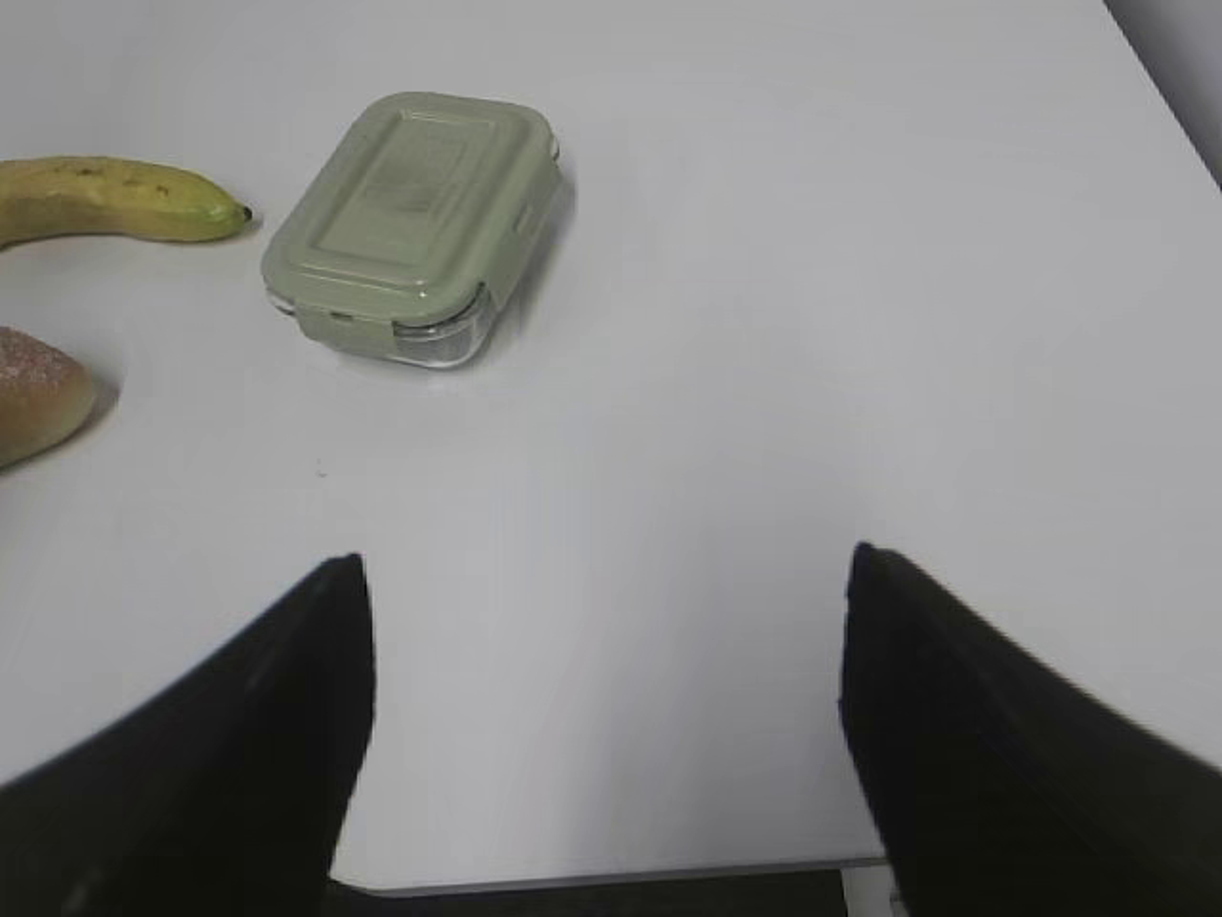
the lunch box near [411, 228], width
109 mm
